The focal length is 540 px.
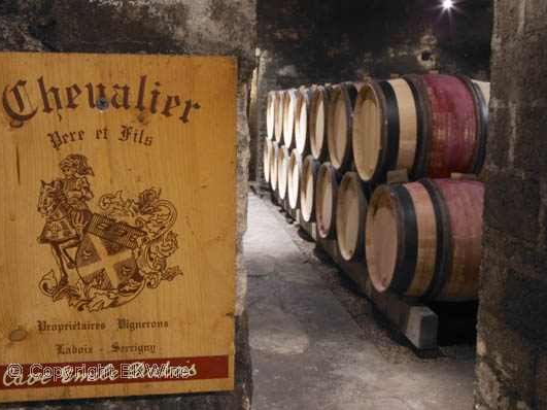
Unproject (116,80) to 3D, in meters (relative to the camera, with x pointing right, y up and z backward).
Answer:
(-0.32, 0.25, -1.09)

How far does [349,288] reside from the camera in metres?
4.83

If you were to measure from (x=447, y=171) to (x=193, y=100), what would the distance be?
3.02 metres

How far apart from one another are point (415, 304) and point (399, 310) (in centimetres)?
17

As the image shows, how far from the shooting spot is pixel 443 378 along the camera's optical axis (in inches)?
126

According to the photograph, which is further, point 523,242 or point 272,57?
point 272,57

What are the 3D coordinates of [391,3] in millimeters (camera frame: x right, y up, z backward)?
(2121, 3607, -9651)

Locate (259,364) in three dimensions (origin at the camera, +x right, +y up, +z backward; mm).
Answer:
(-90, -994, -3361)

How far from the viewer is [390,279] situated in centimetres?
352

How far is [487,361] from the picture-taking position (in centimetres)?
242

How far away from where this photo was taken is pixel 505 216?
7.43 ft

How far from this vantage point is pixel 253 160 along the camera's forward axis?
35.7 feet

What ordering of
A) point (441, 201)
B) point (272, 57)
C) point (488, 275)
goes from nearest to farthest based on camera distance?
point (488, 275) < point (441, 201) < point (272, 57)

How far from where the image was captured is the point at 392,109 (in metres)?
3.74

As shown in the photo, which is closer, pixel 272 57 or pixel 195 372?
pixel 195 372

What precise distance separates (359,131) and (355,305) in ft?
4.66

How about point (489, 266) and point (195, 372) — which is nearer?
point (195, 372)

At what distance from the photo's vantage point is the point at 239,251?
1277 mm

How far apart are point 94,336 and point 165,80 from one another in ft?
1.84

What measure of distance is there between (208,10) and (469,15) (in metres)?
9.94

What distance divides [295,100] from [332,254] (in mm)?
2109

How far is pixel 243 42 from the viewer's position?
3.98ft

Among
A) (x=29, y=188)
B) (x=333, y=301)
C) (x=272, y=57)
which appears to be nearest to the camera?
(x=29, y=188)
